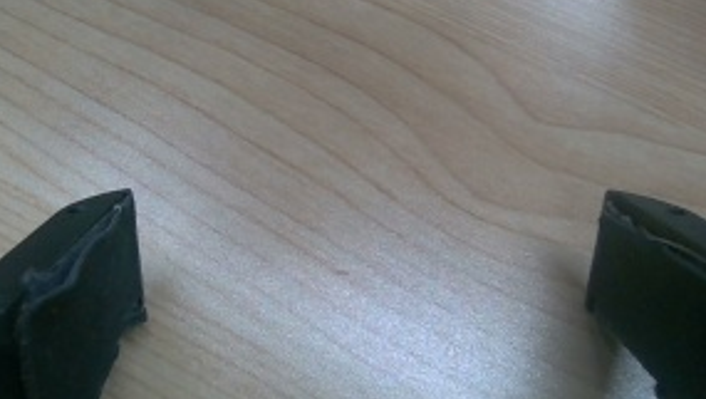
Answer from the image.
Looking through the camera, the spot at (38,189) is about 0.11 m away.
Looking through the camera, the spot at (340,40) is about 0.13 m away.
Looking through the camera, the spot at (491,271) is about 0.11 m away.
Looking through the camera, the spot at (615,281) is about 0.08 m away.
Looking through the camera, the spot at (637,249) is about 0.08 m away.
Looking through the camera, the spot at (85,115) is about 0.12 m away.
